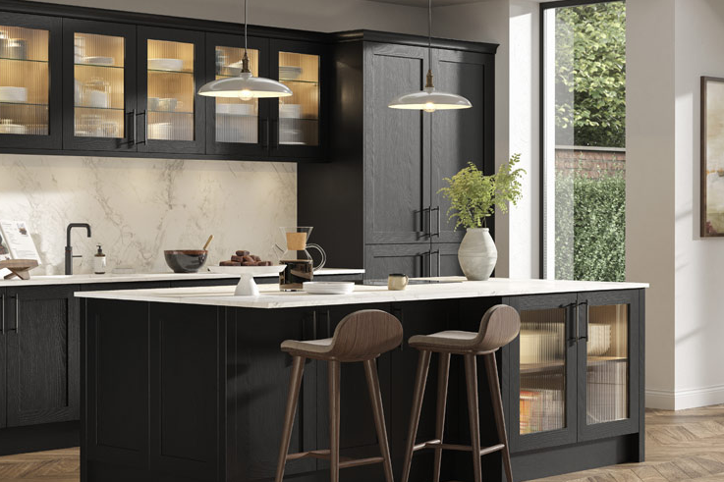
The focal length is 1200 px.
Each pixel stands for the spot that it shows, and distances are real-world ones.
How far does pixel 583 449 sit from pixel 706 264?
252cm

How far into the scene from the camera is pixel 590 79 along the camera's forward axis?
27.4 feet

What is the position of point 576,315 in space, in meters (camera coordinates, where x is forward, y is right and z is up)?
(5.78, 1.02, -0.36)

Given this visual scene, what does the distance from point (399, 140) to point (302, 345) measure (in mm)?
3475

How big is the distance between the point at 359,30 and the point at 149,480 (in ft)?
12.2

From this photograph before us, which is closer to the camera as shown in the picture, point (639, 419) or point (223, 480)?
point (223, 480)

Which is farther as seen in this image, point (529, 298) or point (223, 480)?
point (529, 298)

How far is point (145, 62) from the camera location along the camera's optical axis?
7.03 meters

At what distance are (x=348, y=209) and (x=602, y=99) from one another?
6.40 feet

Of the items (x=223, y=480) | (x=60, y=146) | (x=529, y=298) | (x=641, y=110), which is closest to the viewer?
(x=223, y=480)

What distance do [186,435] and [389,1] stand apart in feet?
15.1

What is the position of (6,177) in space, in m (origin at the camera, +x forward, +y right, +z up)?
(6.88, -2.06, 0.37)

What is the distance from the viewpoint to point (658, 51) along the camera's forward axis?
25.7 feet

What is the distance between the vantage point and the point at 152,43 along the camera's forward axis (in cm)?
708

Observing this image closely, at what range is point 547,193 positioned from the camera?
28.3 feet

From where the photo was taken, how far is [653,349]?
7889 mm

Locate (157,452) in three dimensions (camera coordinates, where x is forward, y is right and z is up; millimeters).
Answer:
(4971, -849, -877)

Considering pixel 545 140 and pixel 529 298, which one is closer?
pixel 529 298

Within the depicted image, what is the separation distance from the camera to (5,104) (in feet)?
21.3

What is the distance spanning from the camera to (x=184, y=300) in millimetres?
4772

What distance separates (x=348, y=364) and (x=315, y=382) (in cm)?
21

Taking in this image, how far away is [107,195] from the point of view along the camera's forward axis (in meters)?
7.31

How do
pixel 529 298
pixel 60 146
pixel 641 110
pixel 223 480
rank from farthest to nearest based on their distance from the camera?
pixel 641 110
pixel 60 146
pixel 529 298
pixel 223 480
